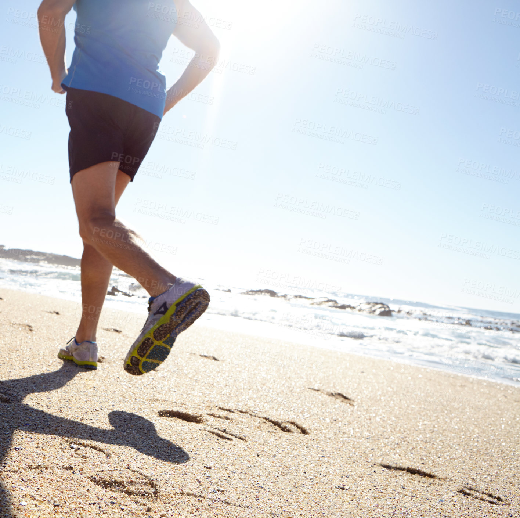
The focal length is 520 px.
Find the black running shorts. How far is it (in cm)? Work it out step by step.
Location: (107, 131)
Opposite edges: (66, 115), (148, 146)
Size in pixels = sqrt((148 - 66)**2 + (146 - 115)**2) = 88 px
True size ~ 30.2 cm
Distance from the camera = focal length * true size / size in pixels = 520 * 30.2 / 88 = 178.5 cm
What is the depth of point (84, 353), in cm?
205.0
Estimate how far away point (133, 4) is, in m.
1.885
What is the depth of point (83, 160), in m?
1.728
